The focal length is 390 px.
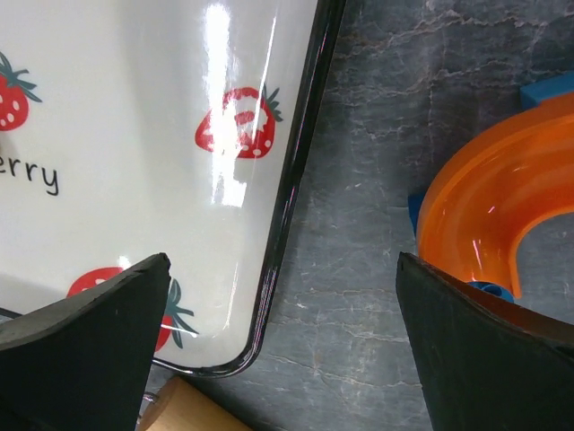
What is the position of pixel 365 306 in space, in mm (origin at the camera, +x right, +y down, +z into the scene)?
(41, 48, 204)

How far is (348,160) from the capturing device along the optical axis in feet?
0.546

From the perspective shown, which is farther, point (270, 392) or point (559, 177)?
point (270, 392)

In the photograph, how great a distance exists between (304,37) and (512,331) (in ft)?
0.386

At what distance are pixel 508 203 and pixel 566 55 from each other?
0.186ft

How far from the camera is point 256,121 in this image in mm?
163

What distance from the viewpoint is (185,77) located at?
160 mm

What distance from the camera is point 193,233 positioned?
199 mm

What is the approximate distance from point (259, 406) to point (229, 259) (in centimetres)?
12.6

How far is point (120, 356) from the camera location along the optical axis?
0.105 meters

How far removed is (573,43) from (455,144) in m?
0.048

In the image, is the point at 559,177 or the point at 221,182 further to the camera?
the point at 221,182

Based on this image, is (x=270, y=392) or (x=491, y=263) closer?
(x=491, y=263)

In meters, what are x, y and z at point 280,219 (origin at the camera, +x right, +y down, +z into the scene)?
(-0.003, 0.002, 0.181)

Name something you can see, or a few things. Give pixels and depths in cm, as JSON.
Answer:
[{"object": "orange arch", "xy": [534, 180], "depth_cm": 12.1}]

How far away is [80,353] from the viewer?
3.32 inches

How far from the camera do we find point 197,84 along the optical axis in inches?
6.31

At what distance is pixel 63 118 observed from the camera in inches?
7.16
